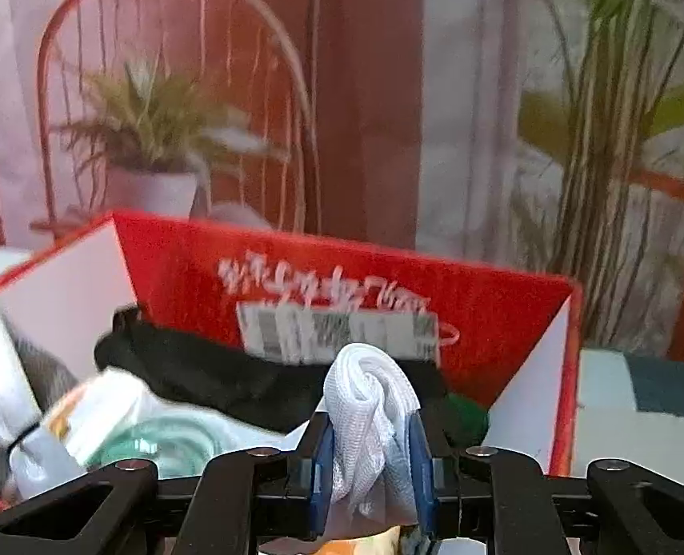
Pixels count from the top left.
Tell me the distance from the camera to point column 622, row 384. (Unit: centimeters) 43.5 centimetres
Camera distance of point column 667, row 244 (centimeters)? 52.6 centimetres
Is point column 187, row 553 at less than 10 centimetres from the camera? yep
Out of point column 122, row 97 and point column 455, row 309, which is closer in? point column 455, row 309
How far from the camera would you say point column 298, row 117 is (centimeters)? 61.4 centimetres
Quick one: depth of point column 554, row 101 (centimeters)? 51.7 centimetres
In three-dimensional space, how far apart are point column 622, row 384 and point column 122, row 97 (centimeters)? 63.2 centimetres
